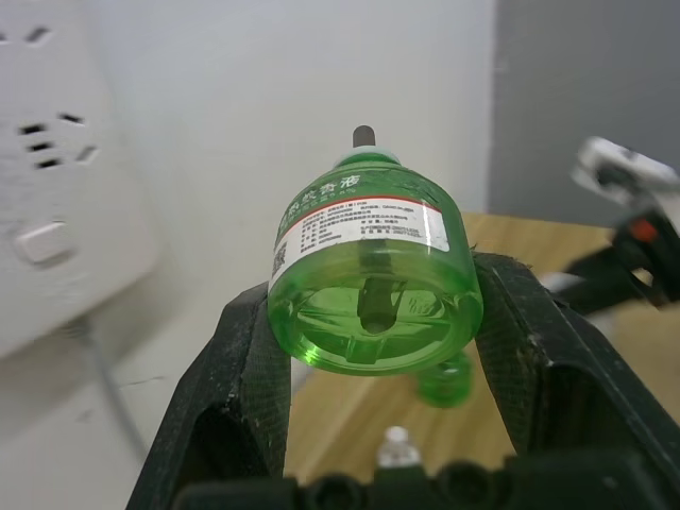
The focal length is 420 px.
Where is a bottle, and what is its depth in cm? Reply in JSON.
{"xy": [374, 289], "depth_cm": 7.9}
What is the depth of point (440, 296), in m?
0.08
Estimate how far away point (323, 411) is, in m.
0.31
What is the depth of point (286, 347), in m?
0.09
